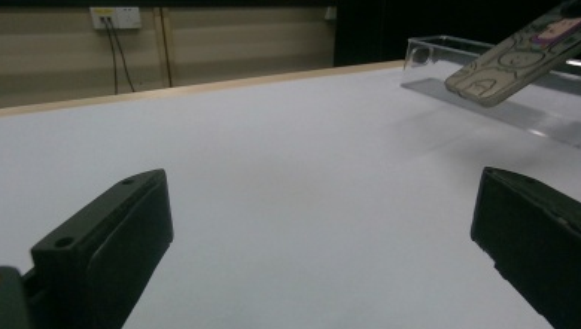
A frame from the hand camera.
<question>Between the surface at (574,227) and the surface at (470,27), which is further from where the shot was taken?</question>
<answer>The surface at (470,27).</answer>
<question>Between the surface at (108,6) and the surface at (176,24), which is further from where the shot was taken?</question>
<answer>The surface at (176,24).</answer>
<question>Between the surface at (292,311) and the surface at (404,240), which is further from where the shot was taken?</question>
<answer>The surface at (404,240).</answer>
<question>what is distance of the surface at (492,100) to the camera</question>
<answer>11 inches.</answer>
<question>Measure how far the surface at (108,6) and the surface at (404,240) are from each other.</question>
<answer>55 inches.</answer>
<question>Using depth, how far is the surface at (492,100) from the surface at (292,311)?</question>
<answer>9 inches.</answer>
